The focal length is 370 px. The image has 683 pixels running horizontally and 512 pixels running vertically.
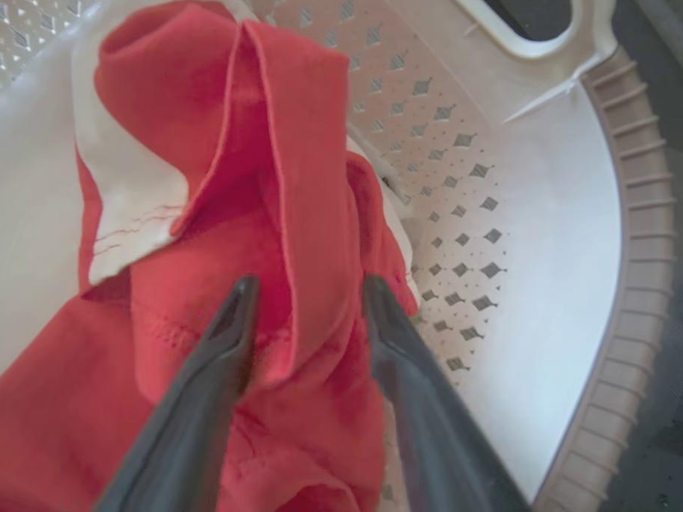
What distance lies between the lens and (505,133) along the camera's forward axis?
0.124m

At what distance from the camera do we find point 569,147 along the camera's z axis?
0.371 feet

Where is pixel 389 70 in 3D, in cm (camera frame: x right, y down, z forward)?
(1.7, -6.8, 13.1)

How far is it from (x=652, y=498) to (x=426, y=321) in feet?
0.876

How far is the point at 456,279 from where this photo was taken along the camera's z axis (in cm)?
15.1

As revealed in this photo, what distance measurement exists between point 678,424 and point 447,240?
0.300m

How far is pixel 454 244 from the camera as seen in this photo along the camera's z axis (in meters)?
0.154

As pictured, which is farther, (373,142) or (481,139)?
(373,142)

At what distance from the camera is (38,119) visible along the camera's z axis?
13.4cm

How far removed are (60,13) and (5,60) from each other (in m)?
0.026

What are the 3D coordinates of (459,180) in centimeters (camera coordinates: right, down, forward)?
(4.7, -3.0, 14.7)

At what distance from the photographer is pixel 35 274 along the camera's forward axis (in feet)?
0.452

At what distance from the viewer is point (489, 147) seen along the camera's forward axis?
0.131 metres

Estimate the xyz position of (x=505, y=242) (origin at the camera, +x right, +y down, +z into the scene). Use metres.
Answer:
(0.059, -0.005, 0.136)

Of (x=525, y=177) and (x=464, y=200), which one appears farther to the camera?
(x=464, y=200)

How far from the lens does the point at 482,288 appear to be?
14.1 cm

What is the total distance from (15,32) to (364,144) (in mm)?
138

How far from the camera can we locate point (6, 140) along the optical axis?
5.12 inches

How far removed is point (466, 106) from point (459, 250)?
0.056 metres

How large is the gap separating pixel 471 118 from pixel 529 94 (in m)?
0.021
